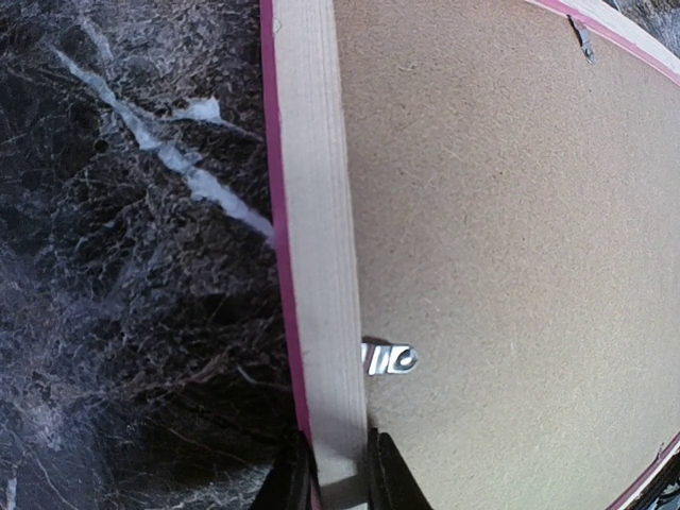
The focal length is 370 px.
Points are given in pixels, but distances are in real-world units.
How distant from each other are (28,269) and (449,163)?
4.61 inches

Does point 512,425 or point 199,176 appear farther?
point 512,425

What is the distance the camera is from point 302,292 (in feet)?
0.266

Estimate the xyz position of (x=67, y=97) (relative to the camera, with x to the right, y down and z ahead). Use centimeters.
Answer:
(-6.7, -4.0, 6.9)

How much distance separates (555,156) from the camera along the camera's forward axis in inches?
4.20

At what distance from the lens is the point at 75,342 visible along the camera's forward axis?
0.077 m

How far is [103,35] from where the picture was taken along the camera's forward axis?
0.229 feet

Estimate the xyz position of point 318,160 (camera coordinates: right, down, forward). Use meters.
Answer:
(-0.003, -0.022, 0.080)

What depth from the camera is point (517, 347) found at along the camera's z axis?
10.9cm

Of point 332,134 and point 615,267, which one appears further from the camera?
point 615,267

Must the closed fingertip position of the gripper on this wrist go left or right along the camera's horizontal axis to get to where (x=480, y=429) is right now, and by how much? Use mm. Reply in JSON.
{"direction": "right", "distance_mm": 50}

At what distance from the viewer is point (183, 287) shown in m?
0.085

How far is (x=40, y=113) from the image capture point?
68 mm

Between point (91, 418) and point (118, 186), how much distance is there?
6.4cm

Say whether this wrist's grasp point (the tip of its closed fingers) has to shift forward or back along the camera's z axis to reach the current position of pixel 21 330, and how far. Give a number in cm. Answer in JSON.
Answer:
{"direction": "back", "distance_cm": 2.0}

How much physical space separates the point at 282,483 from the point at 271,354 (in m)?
0.036

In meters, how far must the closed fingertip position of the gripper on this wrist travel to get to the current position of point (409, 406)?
0.024

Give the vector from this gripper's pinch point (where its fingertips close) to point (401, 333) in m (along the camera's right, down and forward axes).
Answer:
(0.016, -0.033, 0.003)

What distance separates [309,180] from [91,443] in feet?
0.316

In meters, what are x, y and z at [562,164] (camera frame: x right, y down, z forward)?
(0.082, -0.032, 0.108)

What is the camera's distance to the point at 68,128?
71mm

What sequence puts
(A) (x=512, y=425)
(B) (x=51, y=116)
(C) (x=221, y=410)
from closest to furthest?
(B) (x=51, y=116) → (C) (x=221, y=410) → (A) (x=512, y=425)

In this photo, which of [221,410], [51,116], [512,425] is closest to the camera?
[51,116]

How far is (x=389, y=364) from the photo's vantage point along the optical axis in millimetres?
95

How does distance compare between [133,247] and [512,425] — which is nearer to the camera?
[133,247]

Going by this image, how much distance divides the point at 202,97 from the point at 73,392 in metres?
0.086

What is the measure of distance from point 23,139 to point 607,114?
0.665ft
